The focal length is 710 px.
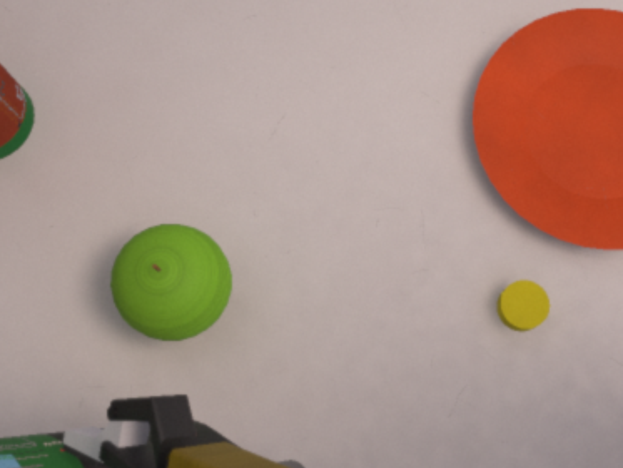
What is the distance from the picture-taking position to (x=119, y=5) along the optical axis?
569mm

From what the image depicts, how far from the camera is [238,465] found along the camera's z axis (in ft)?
0.728

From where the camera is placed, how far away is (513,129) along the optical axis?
0.518 metres

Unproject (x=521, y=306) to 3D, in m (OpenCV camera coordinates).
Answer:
(0.144, 0.050, 0.476)

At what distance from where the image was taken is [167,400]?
9.80 inches

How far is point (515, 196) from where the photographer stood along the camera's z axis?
0.498 meters

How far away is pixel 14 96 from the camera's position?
51.4 centimetres

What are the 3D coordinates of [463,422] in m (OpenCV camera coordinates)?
(0.103, 0.127, 0.470)

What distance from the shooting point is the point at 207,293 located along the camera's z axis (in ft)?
1.455

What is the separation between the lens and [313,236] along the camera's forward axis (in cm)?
51.1

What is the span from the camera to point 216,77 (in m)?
0.549
